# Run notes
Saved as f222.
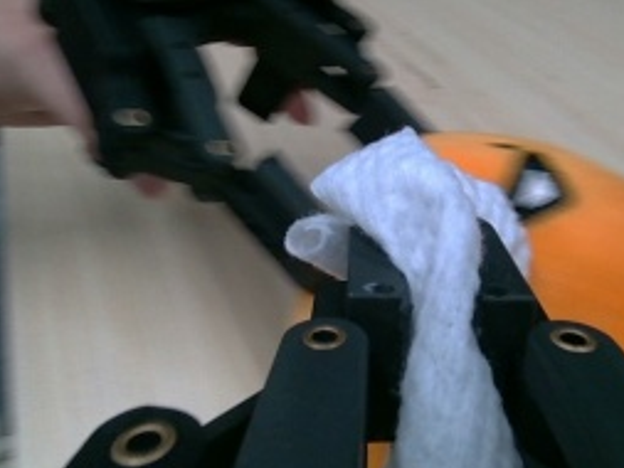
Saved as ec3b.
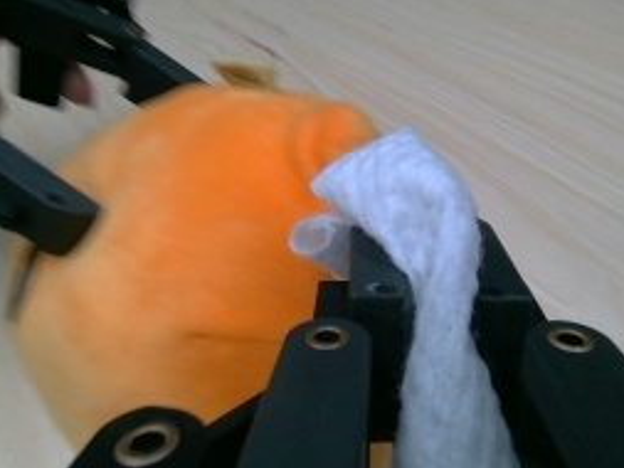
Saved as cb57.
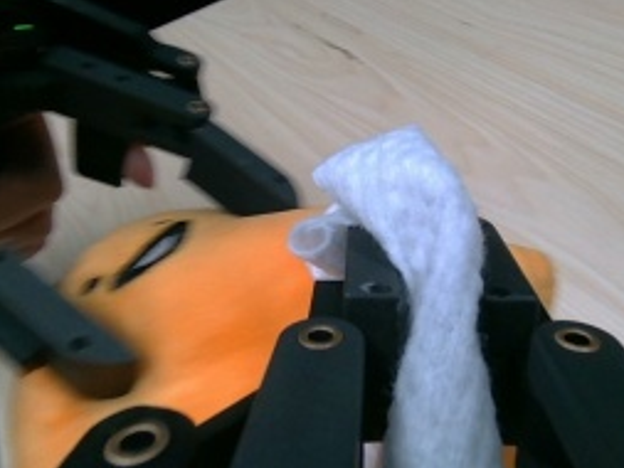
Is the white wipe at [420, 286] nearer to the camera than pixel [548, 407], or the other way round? pixel [548, 407]
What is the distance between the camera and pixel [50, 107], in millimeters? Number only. 167
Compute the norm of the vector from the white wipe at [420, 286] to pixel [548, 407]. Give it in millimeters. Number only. 26
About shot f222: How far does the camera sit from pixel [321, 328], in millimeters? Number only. 72
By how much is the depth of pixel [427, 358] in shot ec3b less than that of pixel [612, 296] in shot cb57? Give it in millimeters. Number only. 122
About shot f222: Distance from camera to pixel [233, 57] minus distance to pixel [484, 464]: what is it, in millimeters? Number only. 323
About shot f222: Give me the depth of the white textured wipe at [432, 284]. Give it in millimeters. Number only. 79
